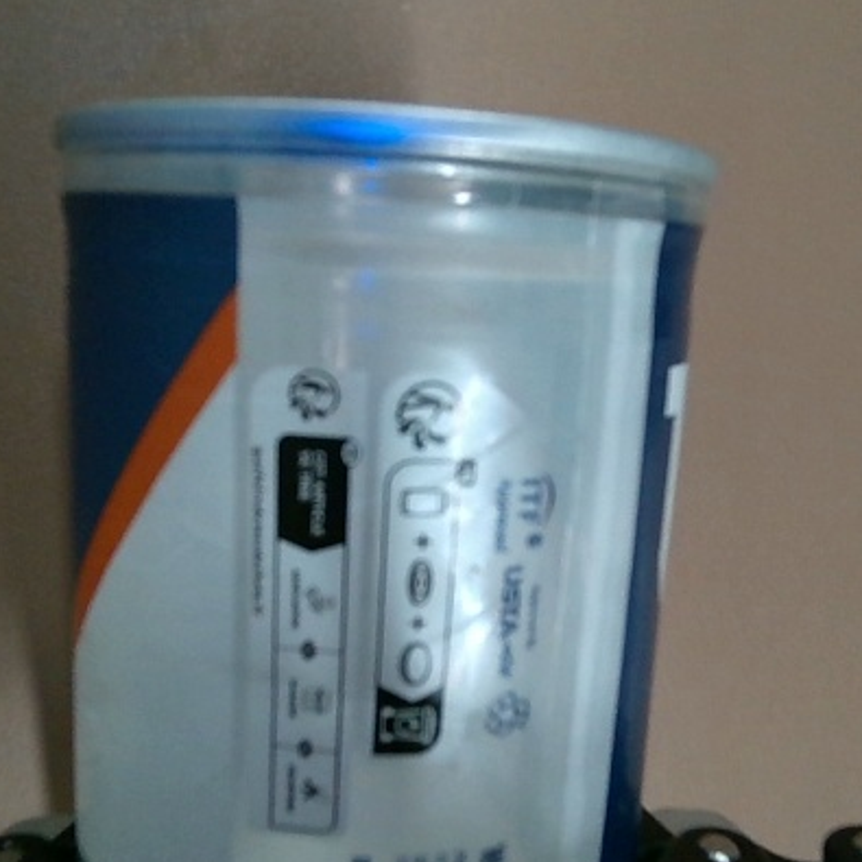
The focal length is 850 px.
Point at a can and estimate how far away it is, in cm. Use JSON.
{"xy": [376, 337], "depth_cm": 7.8}
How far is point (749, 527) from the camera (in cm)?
21.7
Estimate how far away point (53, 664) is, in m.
0.169
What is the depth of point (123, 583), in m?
0.086
